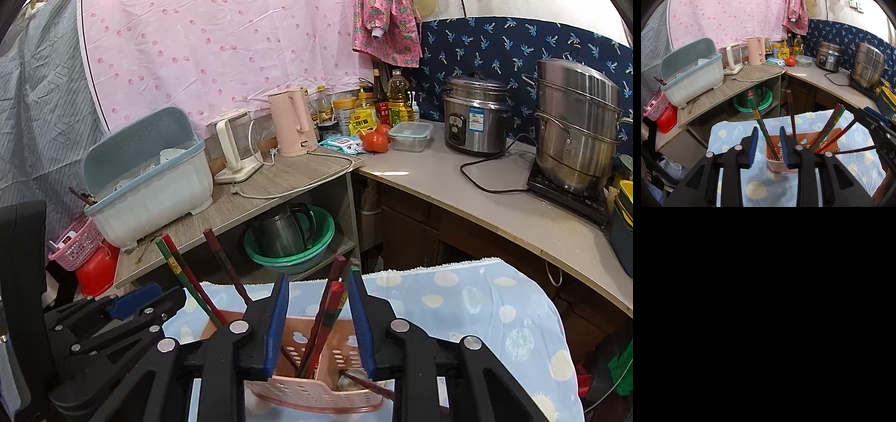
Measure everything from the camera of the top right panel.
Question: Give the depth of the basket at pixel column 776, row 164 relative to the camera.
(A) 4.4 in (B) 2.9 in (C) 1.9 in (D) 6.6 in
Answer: D

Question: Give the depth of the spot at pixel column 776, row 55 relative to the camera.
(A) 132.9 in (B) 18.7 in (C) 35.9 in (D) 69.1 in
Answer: C

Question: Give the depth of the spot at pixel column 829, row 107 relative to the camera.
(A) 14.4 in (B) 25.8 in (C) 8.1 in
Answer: B

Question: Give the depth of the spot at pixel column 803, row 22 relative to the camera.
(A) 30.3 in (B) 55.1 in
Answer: A

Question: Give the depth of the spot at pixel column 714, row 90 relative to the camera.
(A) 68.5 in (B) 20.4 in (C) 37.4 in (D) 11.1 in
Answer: B

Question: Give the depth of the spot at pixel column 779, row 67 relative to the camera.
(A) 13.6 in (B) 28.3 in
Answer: B

